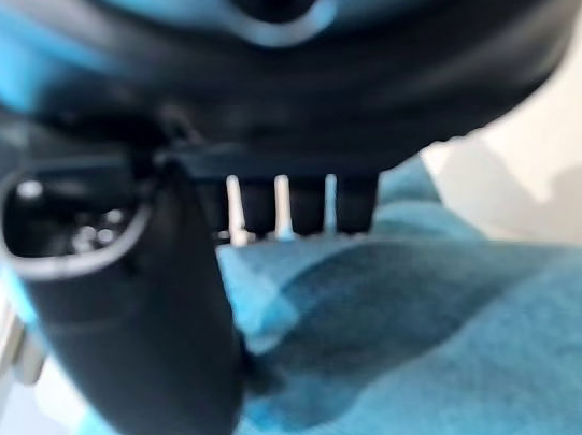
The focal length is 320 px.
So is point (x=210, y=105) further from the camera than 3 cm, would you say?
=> Yes.
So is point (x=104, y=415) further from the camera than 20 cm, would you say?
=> No.
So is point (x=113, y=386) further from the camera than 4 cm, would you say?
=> Yes.
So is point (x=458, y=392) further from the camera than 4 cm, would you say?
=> Yes.
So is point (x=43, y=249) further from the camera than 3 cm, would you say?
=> Yes.
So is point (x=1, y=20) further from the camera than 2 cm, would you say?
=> Yes.
